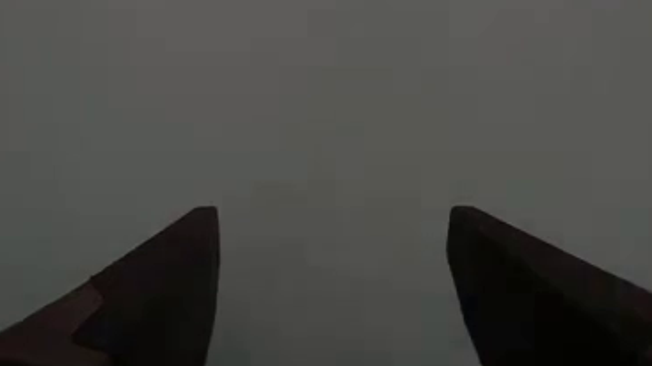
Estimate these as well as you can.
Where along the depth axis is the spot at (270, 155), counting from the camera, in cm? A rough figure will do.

15

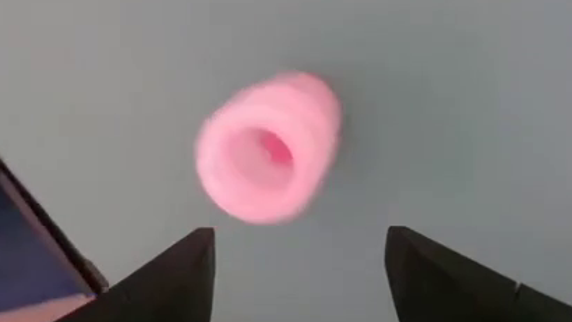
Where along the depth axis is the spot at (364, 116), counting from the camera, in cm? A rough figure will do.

16

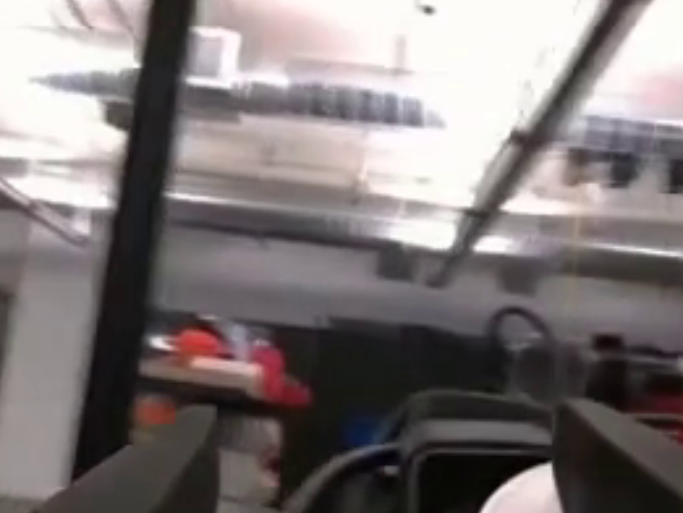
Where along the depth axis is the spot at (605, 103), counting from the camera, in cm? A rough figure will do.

339

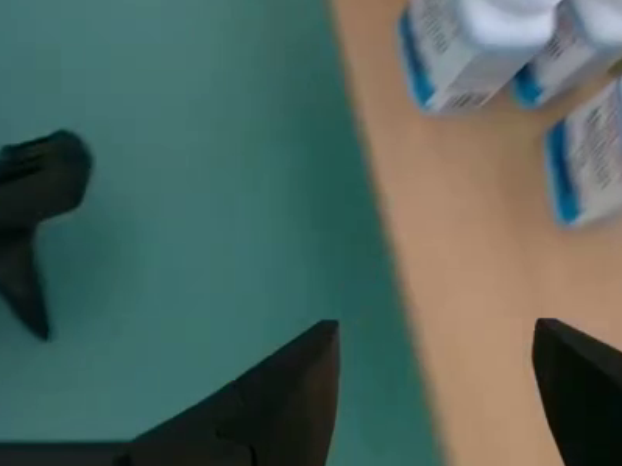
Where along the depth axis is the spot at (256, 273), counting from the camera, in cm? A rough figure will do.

34

